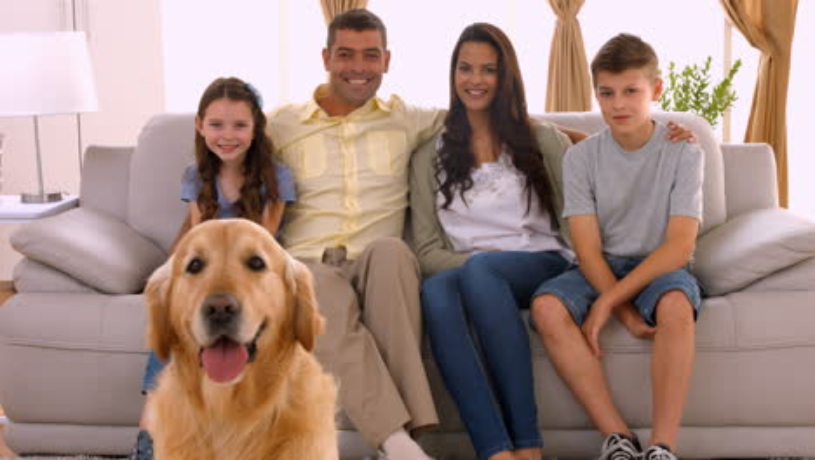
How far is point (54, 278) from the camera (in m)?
2.637
